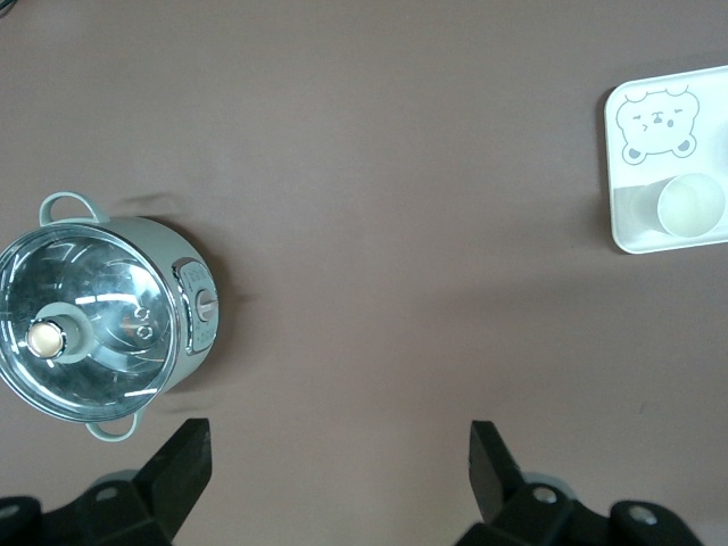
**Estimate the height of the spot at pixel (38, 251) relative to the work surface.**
13.7 centimetres

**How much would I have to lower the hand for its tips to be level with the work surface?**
46.0 centimetres

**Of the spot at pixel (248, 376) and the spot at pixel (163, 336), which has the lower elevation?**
The spot at pixel (248, 376)

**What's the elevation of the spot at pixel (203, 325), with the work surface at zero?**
8.7 centimetres

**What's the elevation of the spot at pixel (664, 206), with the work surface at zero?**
2.6 centimetres

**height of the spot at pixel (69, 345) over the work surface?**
17.3 centimetres

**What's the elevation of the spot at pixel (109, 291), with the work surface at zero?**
11.4 centimetres

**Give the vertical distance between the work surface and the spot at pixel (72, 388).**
12.8 centimetres

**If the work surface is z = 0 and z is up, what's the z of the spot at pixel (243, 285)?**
0.0 centimetres

